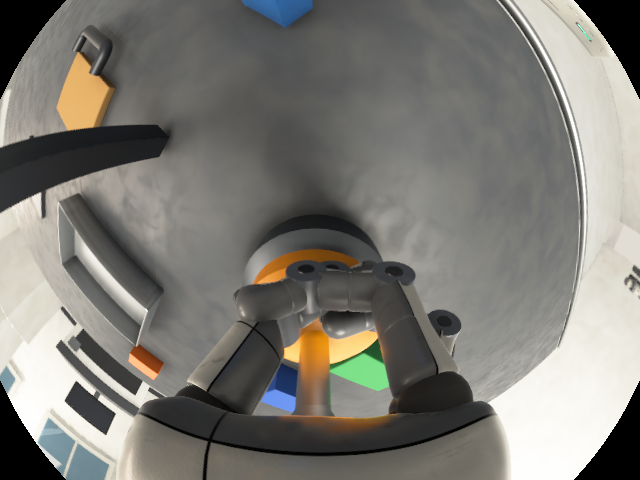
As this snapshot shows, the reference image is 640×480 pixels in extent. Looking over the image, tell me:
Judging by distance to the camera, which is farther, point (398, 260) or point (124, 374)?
point (124, 374)

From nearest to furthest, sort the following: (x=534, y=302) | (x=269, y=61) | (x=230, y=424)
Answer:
(x=230, y=424), (x=269, y=61), (x=534, y=302)

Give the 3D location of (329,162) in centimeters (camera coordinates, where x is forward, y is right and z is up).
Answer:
(14.7, 0.7, 5.7)

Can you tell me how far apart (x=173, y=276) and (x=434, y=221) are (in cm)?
27.1

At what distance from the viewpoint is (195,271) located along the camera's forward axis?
189mm

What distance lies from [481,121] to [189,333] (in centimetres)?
41.4

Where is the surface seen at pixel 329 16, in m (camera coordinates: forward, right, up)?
(0.094, 0.007, 0.169)

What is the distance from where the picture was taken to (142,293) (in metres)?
0.172

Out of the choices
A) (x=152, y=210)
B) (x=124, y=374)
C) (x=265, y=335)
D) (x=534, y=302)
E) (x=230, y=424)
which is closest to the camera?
(x=230, y=424)

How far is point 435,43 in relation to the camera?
3.86 inches

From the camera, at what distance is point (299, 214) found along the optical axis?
0.164 meters

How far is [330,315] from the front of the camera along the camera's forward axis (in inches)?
3.56

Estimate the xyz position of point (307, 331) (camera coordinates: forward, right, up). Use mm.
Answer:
(122, -8, -57)

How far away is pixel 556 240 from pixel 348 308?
0.362 meters

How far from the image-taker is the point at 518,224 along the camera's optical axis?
0.164 meters

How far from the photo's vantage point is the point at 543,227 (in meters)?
0.164

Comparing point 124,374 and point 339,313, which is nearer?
point 339,313

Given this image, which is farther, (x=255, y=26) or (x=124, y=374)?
(x=124, y=374)

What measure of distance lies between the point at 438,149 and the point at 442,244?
0.285 ft

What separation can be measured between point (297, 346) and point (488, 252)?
0.214 metres

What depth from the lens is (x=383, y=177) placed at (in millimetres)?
151

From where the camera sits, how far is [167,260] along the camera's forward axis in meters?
0.184

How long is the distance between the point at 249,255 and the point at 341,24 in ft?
0.685
